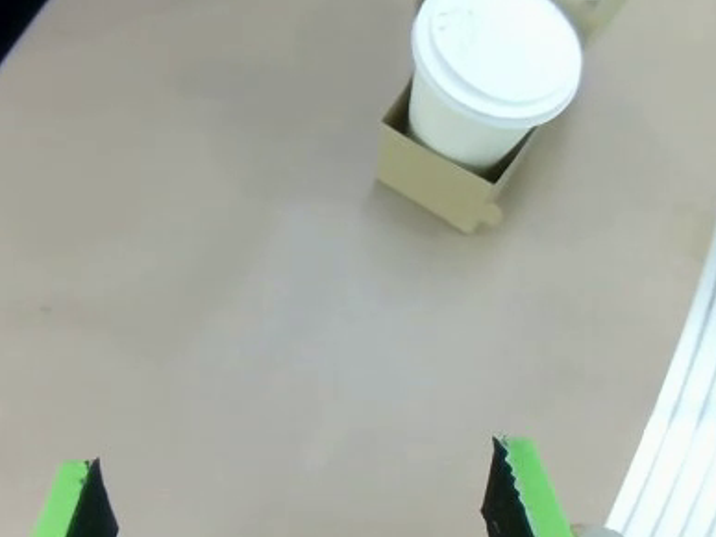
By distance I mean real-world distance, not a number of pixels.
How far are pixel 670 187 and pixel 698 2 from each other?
0.682 feet

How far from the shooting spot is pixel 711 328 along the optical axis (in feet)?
2.03

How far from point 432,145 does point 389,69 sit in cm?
14.9

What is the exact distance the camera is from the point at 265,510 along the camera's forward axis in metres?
0.43

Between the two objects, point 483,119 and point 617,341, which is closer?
point 483,119

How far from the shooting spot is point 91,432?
0.45 meters

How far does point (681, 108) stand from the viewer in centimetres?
51.8

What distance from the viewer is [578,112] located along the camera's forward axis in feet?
1.69

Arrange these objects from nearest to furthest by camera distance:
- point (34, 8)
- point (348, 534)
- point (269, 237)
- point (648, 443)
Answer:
point (348, 534) < point (269, 237) < point (648, 443) < point (34, 8)

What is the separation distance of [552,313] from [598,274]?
49 millimetres

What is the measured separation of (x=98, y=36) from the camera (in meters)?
0.54

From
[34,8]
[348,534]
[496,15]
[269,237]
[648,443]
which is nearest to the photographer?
[496,15]

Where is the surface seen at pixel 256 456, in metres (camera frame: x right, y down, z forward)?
(-0.069, 0.129, 0.445)

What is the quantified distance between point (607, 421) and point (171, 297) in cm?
32.9

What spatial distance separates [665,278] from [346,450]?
27.1cm

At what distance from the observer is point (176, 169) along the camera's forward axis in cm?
50.1

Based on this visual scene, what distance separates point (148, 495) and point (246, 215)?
0.22 metres

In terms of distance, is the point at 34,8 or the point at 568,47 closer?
the point at 568,47

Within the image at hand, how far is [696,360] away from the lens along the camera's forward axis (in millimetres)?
610

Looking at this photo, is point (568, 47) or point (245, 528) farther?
point (245, 528)

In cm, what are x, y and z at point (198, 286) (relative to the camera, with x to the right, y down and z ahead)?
(-11.5, 1.3, 47.7)

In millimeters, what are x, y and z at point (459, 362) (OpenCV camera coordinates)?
(72, 65, 463)

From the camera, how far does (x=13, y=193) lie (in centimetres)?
49.7
